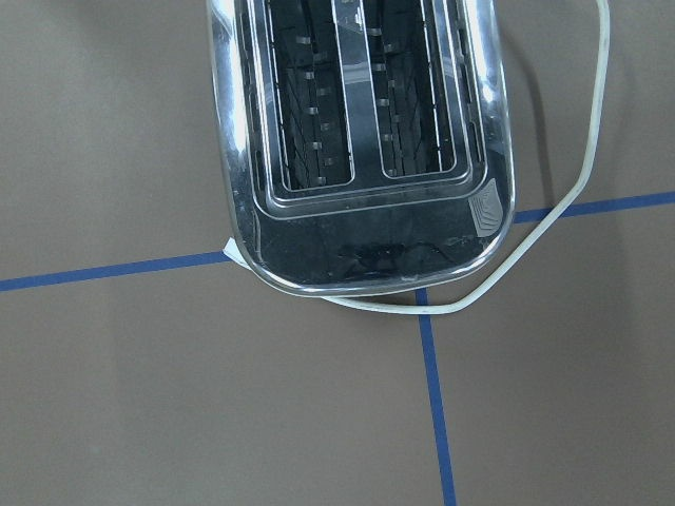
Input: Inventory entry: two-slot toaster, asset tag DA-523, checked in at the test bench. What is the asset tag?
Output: DA-523
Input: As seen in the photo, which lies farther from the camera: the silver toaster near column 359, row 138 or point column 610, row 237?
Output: Point column 610, row 237.
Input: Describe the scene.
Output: A shiny silver toaster with two long slots is seen from above, cut off by the top of the photo. A white cord curves around its right side and passes beneath its near end. The surface below is a plain grey-brown with thin blue lines on it.
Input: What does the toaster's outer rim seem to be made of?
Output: It looks like shiny, polished metal.
